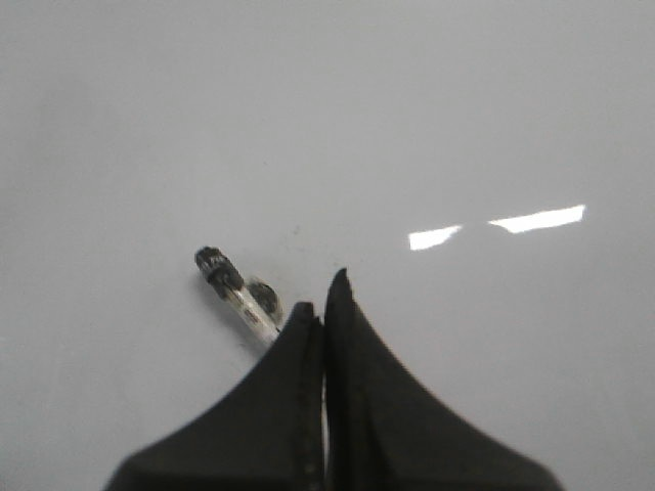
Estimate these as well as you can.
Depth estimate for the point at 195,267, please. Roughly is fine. 15in
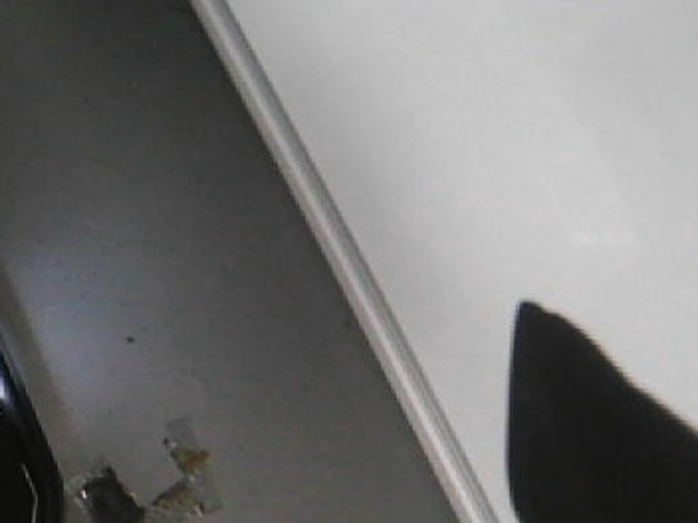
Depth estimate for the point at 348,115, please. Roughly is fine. 15in
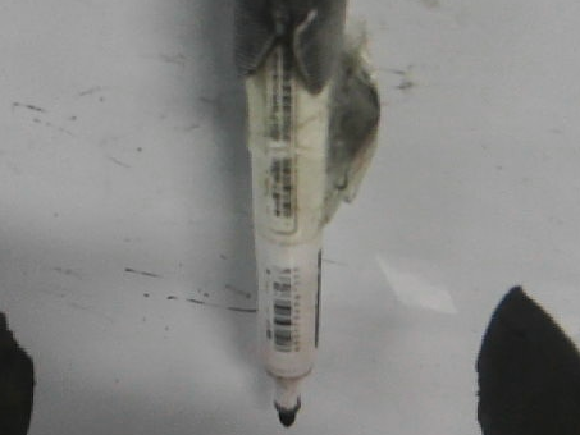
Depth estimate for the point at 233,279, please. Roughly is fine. 7in
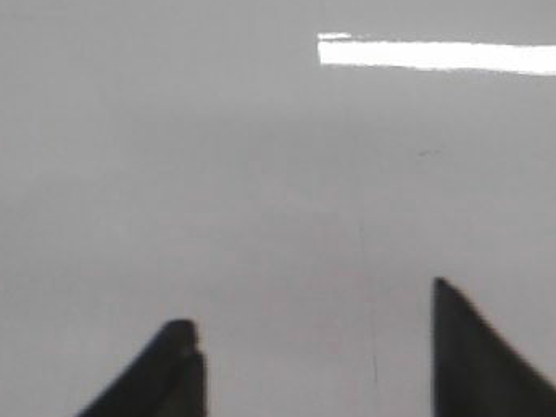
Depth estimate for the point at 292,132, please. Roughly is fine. 13in
